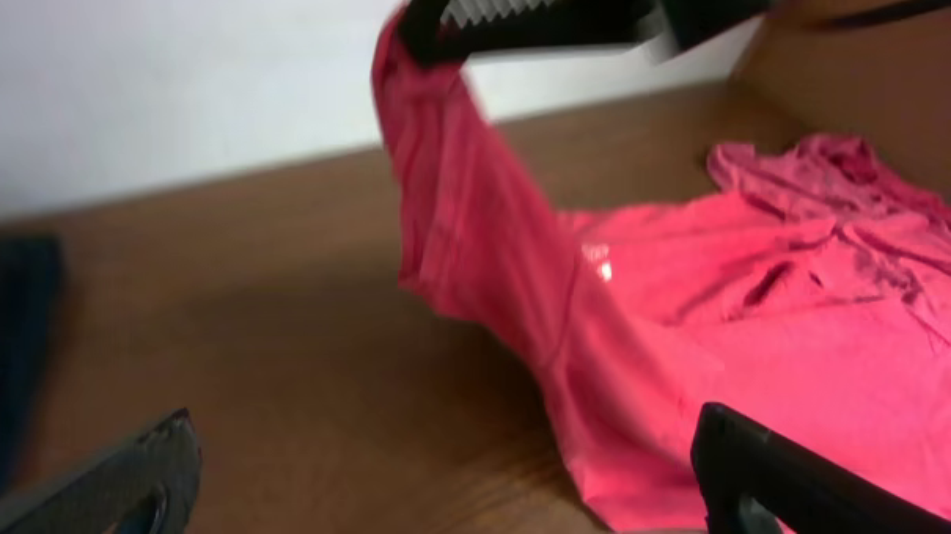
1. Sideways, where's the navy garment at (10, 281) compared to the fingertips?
12 inches to the left, approximately.
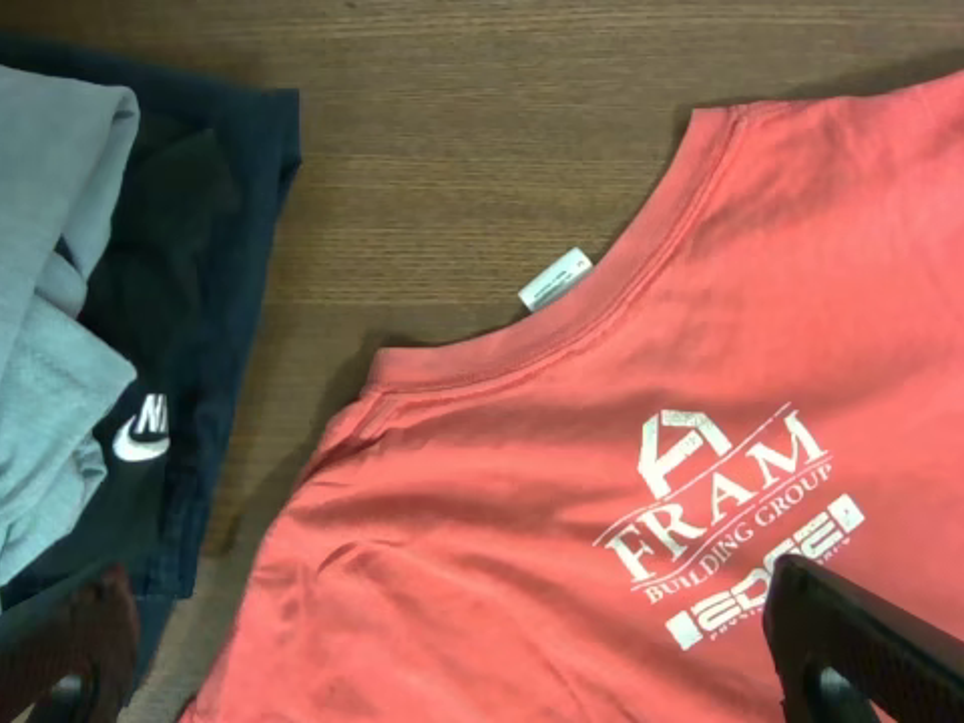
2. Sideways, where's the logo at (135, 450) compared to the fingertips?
5 inches to the left, approximately.
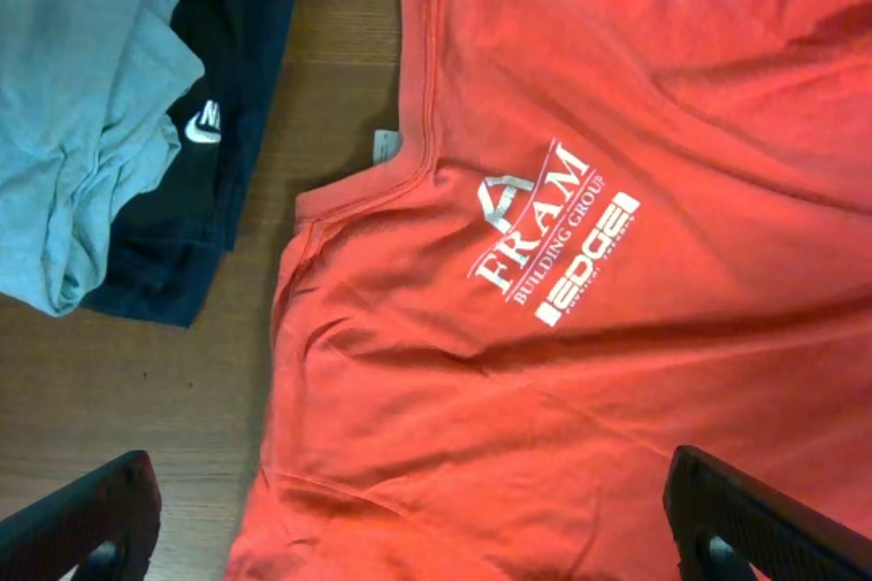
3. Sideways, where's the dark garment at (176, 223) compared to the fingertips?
5 inches to the left, approximately.
